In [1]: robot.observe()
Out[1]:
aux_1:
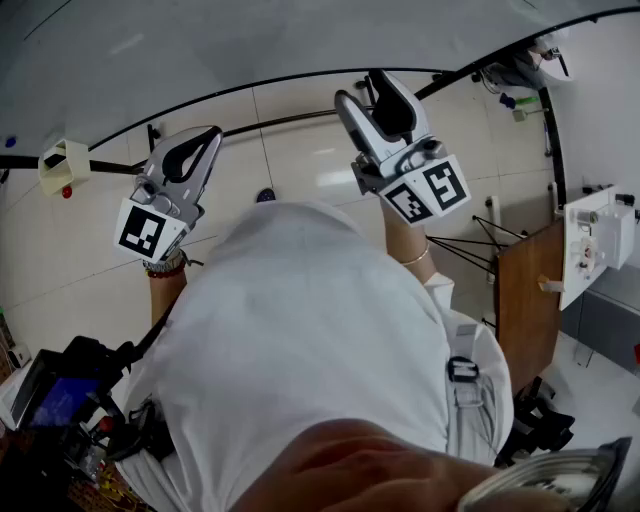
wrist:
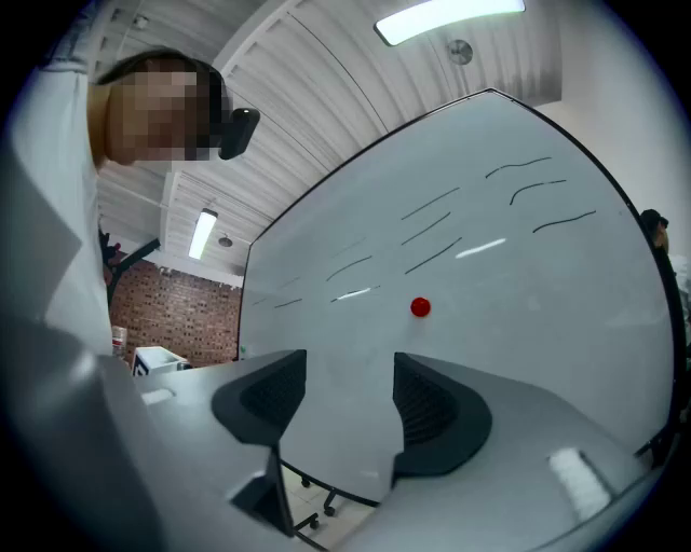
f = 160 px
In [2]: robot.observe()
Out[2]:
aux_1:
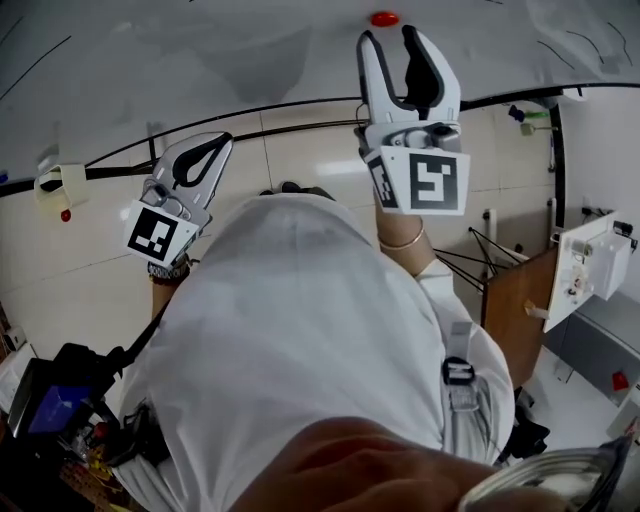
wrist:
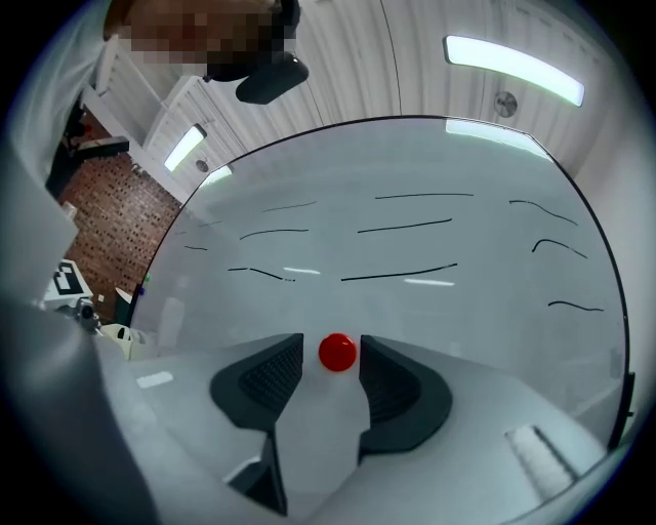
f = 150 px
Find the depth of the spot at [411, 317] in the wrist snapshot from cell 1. That's 9.5 inches.
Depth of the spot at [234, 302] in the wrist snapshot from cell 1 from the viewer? Roughly 119.4 inches.
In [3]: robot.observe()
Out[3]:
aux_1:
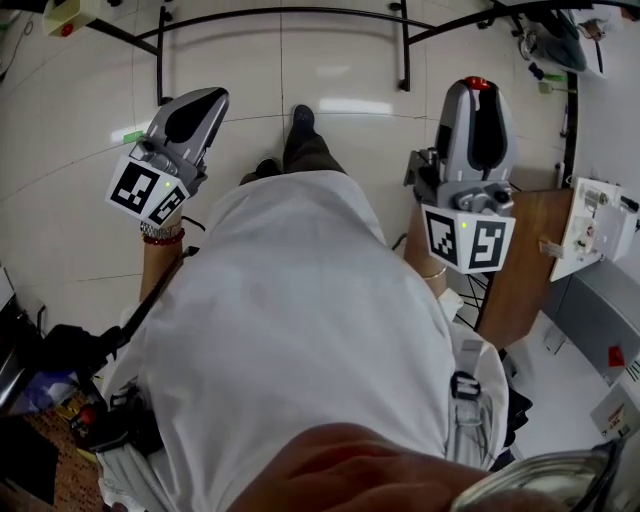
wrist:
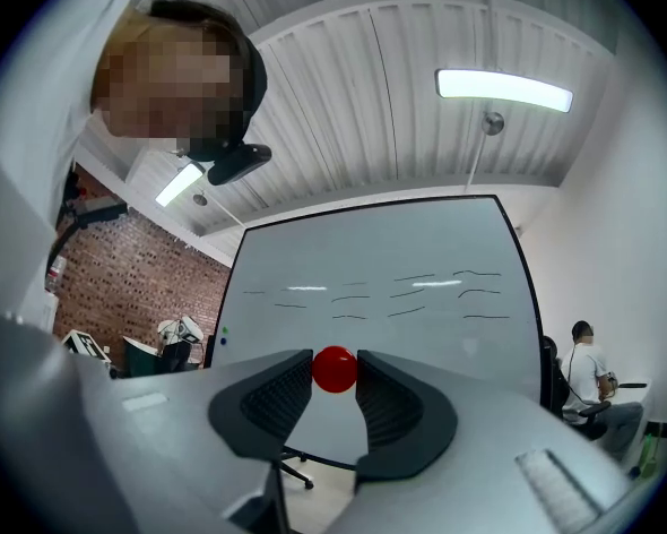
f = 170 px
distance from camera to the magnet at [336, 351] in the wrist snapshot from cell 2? 3.8 inches or so.
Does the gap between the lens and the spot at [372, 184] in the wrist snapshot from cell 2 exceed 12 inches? no
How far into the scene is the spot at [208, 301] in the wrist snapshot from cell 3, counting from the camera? Looks like 120.3 inches.
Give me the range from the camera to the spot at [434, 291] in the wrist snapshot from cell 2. 4.5 inches from the camera.
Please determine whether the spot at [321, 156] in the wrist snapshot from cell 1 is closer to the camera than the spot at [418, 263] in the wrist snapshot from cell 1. no
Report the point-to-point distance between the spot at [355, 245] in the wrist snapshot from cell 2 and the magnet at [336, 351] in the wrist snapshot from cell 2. Somewhere around 4.0 inches.
